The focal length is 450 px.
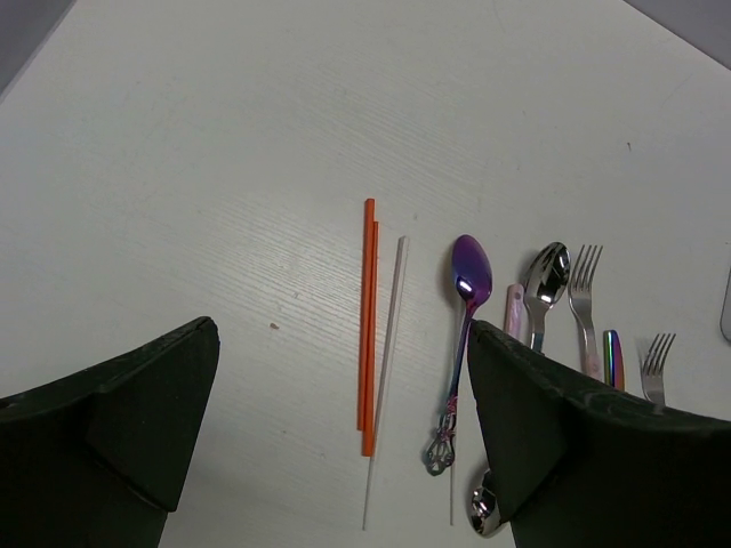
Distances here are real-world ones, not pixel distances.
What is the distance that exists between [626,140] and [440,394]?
1.092 ft

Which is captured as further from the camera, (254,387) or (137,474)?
(254,387)

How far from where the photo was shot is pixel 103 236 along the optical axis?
32.8 cm

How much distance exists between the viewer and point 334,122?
0.387 m

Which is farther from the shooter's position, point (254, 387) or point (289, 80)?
point (289, 80)

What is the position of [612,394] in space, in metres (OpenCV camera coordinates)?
(0.048, 0.022, 0.083)

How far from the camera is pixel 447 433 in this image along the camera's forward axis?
360 millimetres

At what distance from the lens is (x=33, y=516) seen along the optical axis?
0.228 ft

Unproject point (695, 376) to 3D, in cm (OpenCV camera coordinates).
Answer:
(33.1, 9.6, 43.3)

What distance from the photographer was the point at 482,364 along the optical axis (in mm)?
129

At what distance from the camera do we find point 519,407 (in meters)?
0.100

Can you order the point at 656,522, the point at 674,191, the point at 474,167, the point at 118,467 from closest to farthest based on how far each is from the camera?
1. the point at 656,522
2. the point at 118,467
3. the point at 474,167
4. the point at 674,191

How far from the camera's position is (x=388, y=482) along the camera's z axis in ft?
1.139

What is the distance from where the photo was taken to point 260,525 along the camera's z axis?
0.321 m

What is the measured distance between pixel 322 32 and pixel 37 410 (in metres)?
0.408

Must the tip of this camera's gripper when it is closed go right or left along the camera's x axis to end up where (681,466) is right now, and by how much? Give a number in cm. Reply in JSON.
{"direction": "right", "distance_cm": 4.2}

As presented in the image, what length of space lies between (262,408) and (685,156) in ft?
1.655

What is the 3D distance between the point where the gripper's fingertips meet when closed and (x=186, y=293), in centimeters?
22.2

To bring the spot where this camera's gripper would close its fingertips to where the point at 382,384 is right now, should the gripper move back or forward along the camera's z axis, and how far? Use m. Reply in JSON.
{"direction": "forward", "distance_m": 0.208}

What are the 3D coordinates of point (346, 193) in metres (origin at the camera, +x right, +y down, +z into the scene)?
(-0.009, -0.072, 0.379)

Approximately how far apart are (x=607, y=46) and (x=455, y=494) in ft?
1.580

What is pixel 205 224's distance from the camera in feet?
1.139

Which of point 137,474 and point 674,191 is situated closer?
point 137,474

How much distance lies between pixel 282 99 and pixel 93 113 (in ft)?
0.482

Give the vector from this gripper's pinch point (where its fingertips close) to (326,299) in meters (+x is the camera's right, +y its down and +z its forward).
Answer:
(-0.019, 0.000, 0.210)

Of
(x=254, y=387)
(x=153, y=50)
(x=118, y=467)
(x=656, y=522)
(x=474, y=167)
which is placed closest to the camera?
(x=656, y=522)

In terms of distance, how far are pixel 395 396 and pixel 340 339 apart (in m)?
0.064
